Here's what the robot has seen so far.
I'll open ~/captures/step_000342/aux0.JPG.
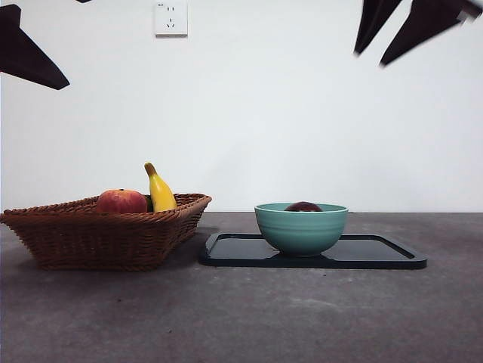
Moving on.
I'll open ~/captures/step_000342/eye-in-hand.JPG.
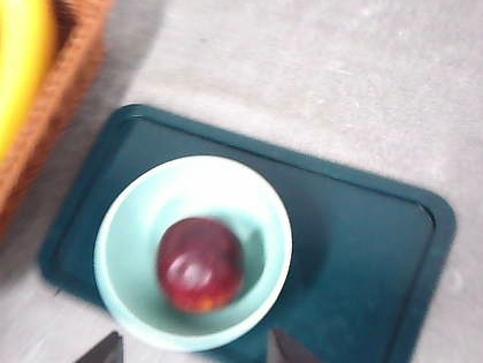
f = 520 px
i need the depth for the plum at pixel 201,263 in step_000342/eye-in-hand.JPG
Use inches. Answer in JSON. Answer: {"value_in": 12.0}
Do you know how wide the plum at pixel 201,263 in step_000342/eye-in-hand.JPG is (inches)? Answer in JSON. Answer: {"value_in": 2.1}
